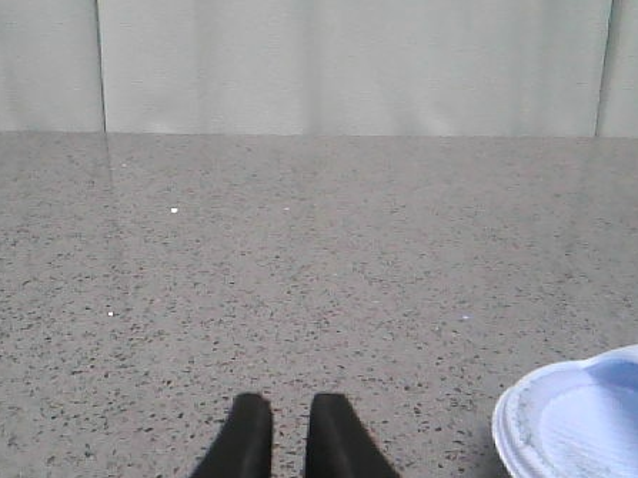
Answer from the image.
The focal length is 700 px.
Figure out the distance from the fingertips to the slipper @ (623, 443). Answer: About 146 mm.
